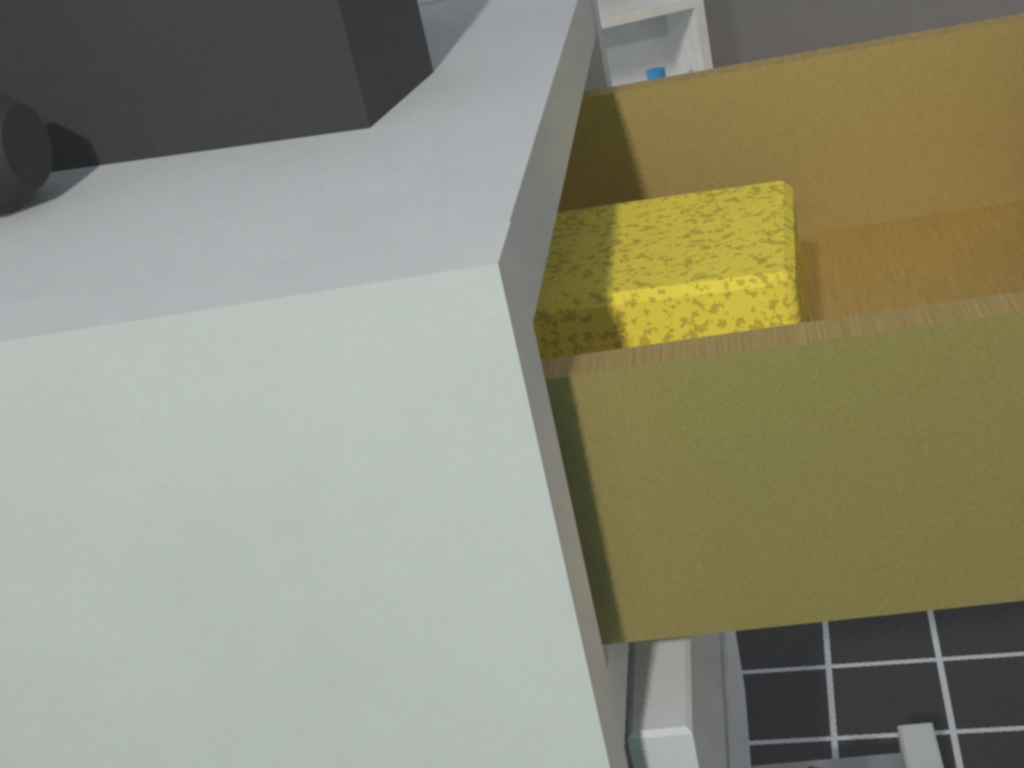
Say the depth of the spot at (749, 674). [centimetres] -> 66.1 cm
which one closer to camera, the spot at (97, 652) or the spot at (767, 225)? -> the spot at (97, 652)
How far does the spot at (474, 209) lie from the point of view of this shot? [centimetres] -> 21.5 cm
